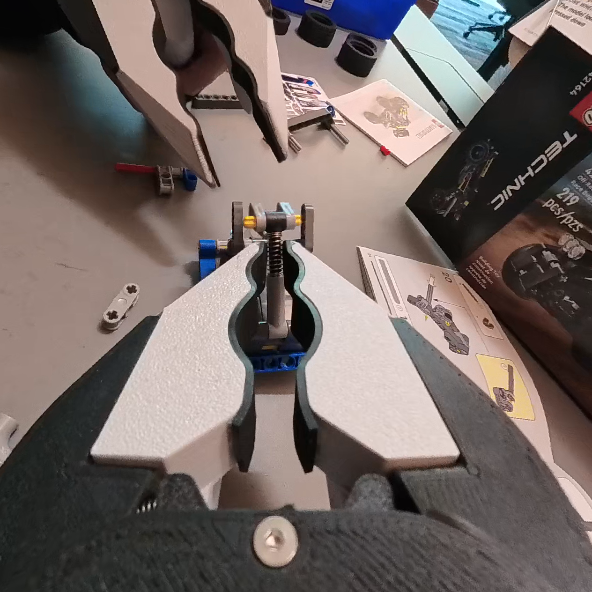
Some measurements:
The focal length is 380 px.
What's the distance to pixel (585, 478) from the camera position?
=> roughly 23.2 cm
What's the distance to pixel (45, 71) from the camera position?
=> roughly 24.1 cm
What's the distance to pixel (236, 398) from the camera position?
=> roughly 7.4 cm
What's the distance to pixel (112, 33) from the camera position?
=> roughly 15.9 cm
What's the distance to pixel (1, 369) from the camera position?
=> roughly 14.3 cm
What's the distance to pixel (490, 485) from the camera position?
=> roughly 6.4 cm
